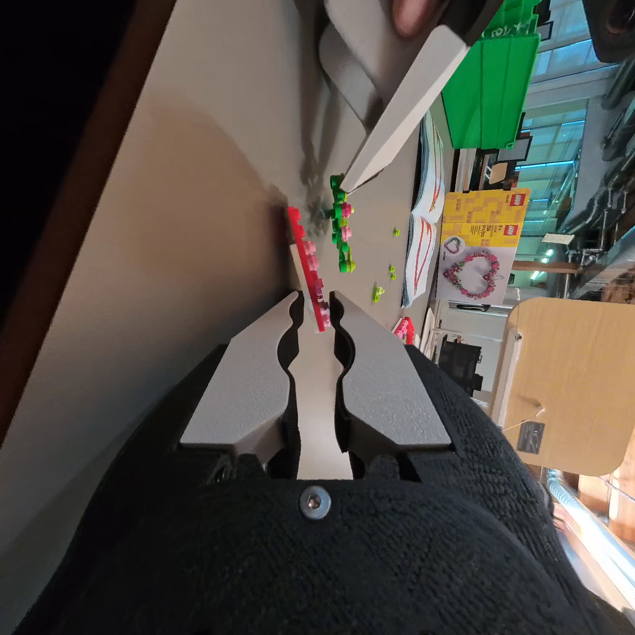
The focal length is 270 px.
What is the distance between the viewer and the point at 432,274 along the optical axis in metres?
0.571

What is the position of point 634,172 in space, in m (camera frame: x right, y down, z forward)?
(5.738, -2.628, 4.817)

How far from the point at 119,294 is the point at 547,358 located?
0.665 m

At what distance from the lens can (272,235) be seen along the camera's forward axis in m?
0.130

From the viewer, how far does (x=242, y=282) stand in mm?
118

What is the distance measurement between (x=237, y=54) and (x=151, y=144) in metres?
0.053

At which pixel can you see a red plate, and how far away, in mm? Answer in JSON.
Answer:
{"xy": [299, 237], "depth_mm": 127}

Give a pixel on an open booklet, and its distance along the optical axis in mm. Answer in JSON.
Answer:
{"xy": [422, 223], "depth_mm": 381}

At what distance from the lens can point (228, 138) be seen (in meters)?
0.101

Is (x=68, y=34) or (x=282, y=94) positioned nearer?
(x=68, y=34)

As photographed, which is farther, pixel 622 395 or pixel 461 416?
pixel 622 395

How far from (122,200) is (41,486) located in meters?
0.079

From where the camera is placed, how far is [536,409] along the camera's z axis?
530 millimetres

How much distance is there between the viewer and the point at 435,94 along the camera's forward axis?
0.109m

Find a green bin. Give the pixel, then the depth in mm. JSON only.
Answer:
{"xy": [487, 93], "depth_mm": 362}

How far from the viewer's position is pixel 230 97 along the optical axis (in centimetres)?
9.9

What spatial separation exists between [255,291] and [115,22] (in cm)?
8.9

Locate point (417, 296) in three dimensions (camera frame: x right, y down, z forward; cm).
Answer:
(17.0, -3.6, 45.3)

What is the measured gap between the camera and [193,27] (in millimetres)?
84
